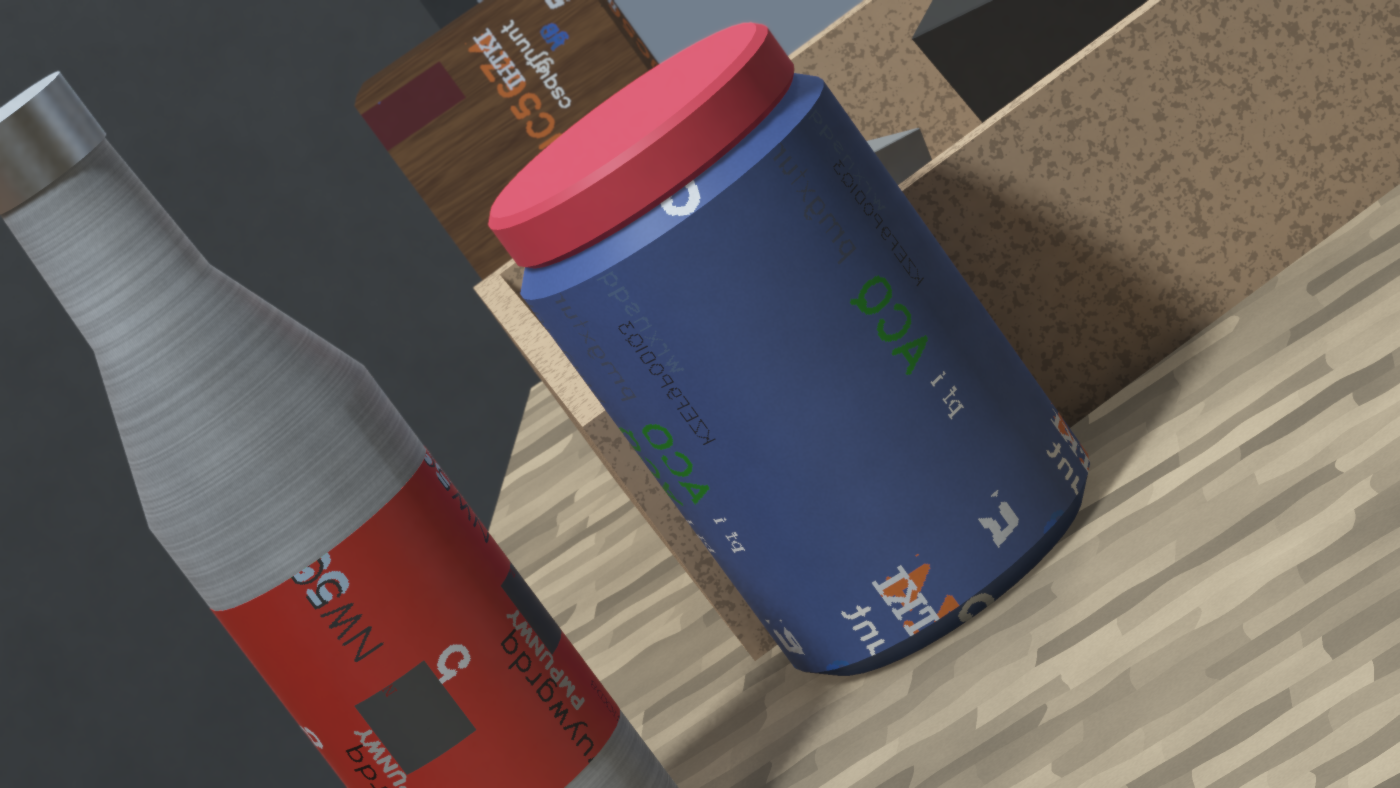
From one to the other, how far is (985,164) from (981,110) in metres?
0.124

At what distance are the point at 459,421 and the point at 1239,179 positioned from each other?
227.2cm

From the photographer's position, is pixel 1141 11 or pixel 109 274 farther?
pixel 1141 11

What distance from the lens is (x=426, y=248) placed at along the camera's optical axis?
11.159 feet

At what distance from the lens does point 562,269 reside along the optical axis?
109.7 centimetres

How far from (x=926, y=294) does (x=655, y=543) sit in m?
0.264

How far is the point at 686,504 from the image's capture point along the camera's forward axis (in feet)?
3.676

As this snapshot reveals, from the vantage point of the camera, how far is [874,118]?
56.29 inches

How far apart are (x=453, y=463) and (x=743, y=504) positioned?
7.718 ft

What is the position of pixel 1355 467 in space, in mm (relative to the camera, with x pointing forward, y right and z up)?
(1032, 143, -16)

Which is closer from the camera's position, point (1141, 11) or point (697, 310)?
point (697, 310)

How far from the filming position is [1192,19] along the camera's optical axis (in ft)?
3.876

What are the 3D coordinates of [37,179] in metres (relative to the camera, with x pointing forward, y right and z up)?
(1.023, -0.144, 0.046)

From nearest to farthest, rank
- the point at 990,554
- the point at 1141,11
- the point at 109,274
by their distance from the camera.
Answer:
the point at 109,274, the point at 990,554, the point at 1141,11

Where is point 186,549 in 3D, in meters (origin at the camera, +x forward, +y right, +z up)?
(1.039, -0.113, -0.034)

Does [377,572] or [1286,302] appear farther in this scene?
[1286,302]

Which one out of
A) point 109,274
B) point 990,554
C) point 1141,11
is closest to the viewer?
point 109,274

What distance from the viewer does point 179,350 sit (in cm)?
102.9

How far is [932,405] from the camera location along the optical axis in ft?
3.602

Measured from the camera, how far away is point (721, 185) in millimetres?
1080

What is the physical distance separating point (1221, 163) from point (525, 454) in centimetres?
42.0

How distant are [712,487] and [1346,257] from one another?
7.04 inches

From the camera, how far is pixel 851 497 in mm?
1096
